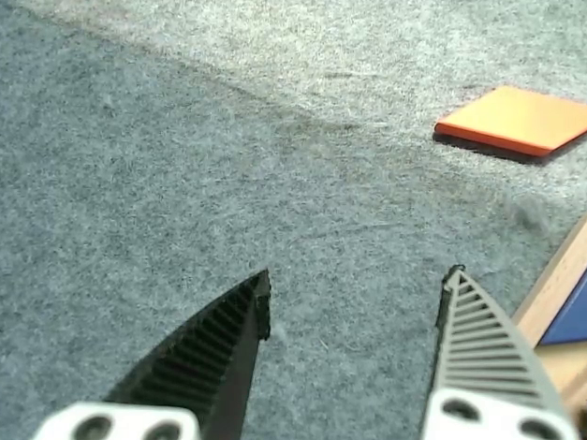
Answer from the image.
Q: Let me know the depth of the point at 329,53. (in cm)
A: 20 centimetres.
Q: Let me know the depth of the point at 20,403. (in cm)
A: 17 centimetres.
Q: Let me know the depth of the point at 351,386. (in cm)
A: 16 centimetres.
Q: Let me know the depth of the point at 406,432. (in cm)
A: 16 centimetres.
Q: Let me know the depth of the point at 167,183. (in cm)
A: 19 centimetres.
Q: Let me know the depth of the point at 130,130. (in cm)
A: 19 centimetres.
